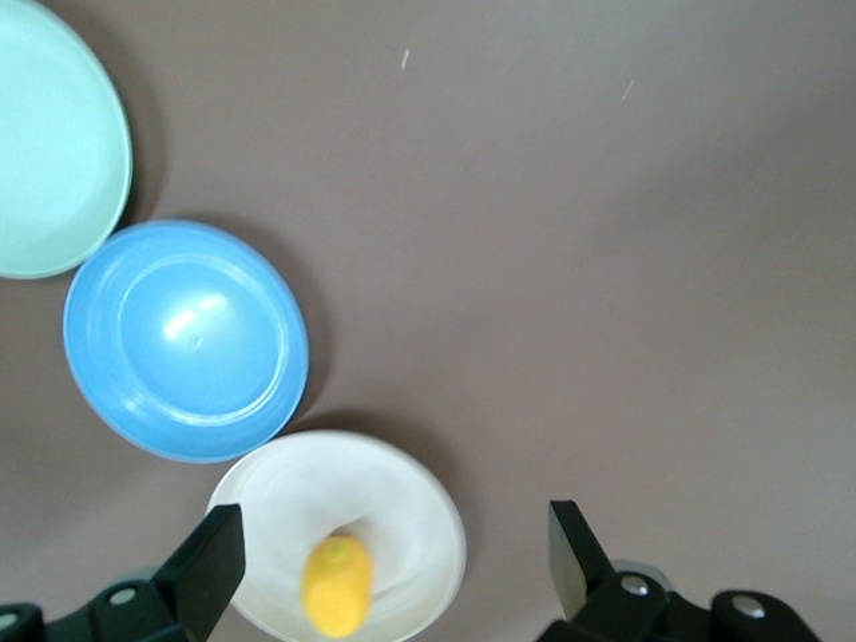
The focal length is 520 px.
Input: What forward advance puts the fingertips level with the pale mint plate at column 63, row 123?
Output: The pale mint plate at column 63, row 123: 25.0 centimeters.
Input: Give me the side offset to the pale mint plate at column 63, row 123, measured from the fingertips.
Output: Around 26.6 centimeters to the left.
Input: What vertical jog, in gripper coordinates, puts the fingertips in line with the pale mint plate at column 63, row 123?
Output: It's 18.4 centimeters up in the gripper's frame.
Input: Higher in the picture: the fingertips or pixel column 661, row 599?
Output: The fingertips are higher in the picture.
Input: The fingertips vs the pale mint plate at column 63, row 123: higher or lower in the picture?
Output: In the picture, the fingertips appear lower than the pale mint plate at column 63, row 123.
